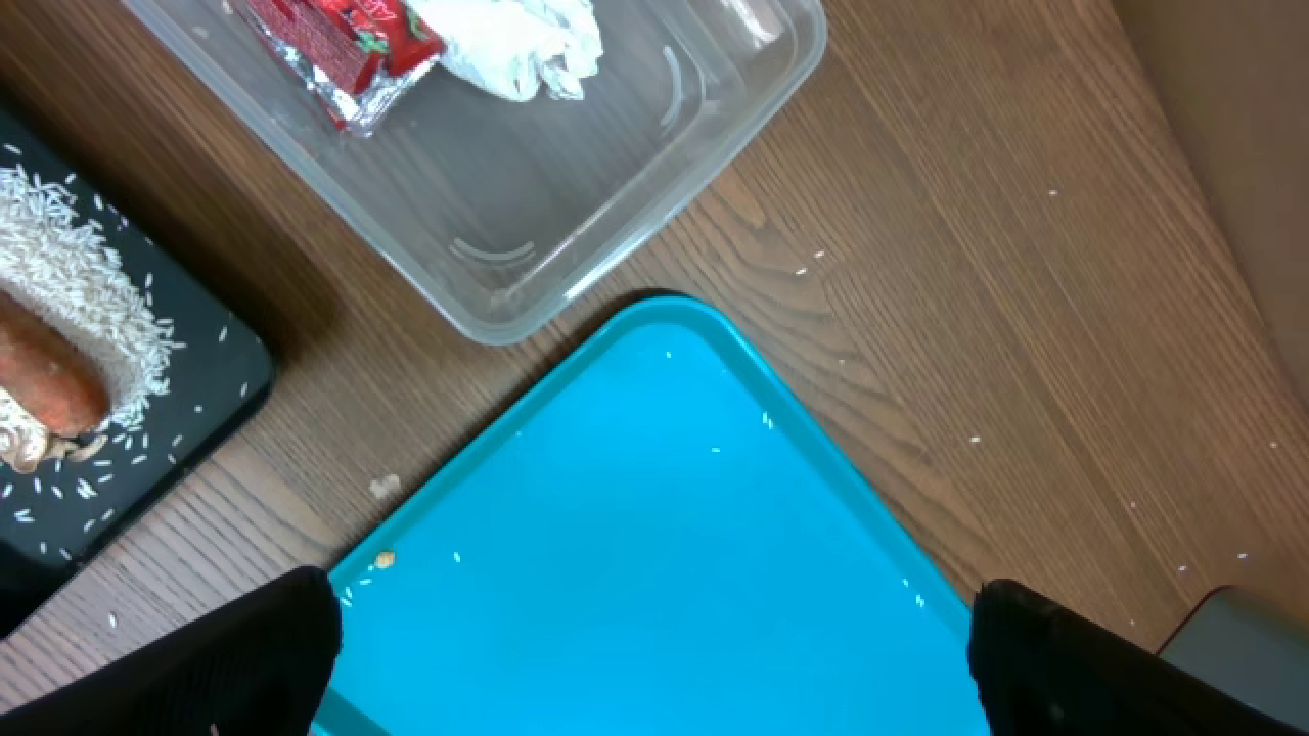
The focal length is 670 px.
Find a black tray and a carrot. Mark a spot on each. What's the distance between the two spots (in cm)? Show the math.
Black tray: at (219, 371), depth: about 29.9 cm
Carrot: at (52, 381), depth: about 27.7 cm
Offset in the image plane: about 5.7 cm
Depth offset = 29.9 - 27.7 = 2.2 cm
Distance = sqrt(offset in the image plane^2 + depth offset^2) = sqrt(5.7^2 + 2.2^2) = 6.1 cm
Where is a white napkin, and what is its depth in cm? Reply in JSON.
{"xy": [524, 41], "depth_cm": 27.8}
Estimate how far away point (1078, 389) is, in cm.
43.5
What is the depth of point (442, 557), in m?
0.35
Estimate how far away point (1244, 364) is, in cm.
46.7
